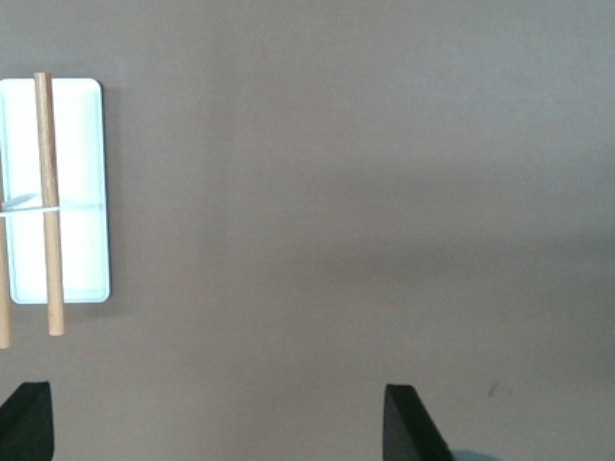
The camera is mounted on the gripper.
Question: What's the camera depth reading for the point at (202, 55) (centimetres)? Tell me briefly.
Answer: Maybe 57.8 cm.

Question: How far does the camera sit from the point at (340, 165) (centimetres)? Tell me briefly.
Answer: Roughly 62.0 cm.

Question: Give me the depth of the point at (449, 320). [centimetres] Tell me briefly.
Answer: Roughly 67.0 cm.

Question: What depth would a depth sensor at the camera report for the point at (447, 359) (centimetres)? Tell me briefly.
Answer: The camera is 67.8 cm from the point at (447, 359).

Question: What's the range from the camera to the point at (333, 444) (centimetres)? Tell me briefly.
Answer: 67.3 cm.

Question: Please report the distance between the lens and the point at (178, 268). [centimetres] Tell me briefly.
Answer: Estimated at 61.0 cm.

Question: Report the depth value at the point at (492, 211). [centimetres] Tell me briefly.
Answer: The camera is 65.6 cm from the point at (492, 211).

